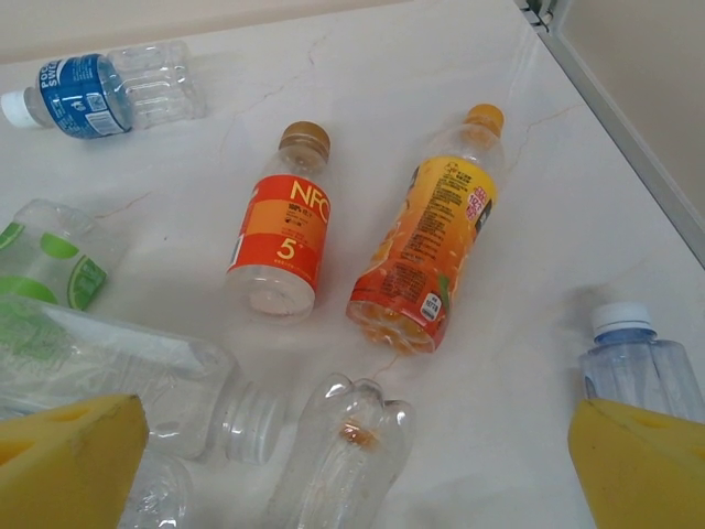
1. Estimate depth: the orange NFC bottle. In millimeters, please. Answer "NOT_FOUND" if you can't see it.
268 mm.
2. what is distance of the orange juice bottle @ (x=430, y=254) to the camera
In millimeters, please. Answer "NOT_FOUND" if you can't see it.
262 mm.
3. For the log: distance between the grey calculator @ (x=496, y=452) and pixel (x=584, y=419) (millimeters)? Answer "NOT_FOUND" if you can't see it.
NOT_FOUND
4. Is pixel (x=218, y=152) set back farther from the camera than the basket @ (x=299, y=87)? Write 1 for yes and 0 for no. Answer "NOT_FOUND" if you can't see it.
NOT_FOUND
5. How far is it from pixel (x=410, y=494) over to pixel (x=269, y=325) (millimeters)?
141 mm.
